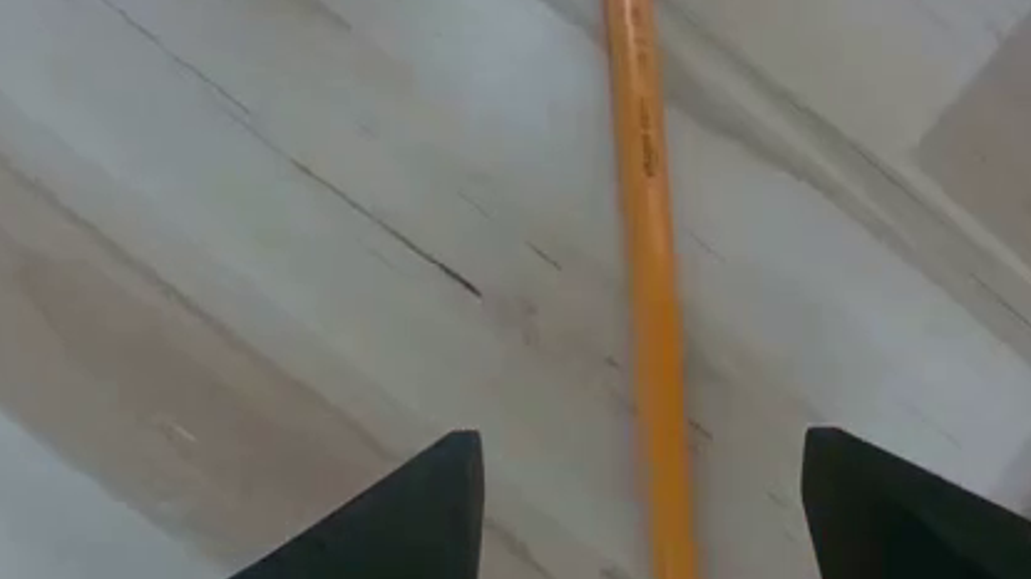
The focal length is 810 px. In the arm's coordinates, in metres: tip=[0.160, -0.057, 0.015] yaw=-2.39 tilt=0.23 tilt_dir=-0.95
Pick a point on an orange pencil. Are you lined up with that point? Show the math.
Orange pencil: at (644, 339)
Where the gripper would land: (623, 392)
Error right in the image ≈ 0.004 m
Error up in the image ≈ 0.010 m
Image right, in the arm's axes = (cos(yaw), sin(yaw)) = (cos(-2.39), sin(-2.39)) = (-0.731, -0.683)
Image up, in the arm's axes = (-sin(yaw), cos(yaw)) = (0.683, -0.731)
Move = error right × image right + error up × image up = 0.004 × (-0.731, -0.683) + 0.010 × (0.683, -0.731) = (0.004, -0.010) m
Goal = tip + move = (0.160, -0.057) + (0.004, -0.010) = (0.164, -0.067) m
Distance to move = √(0.004² + (-0.010)²) = 0.011 m
Lined up (within 0.02 m)? 0.011 < 0.02, so yes
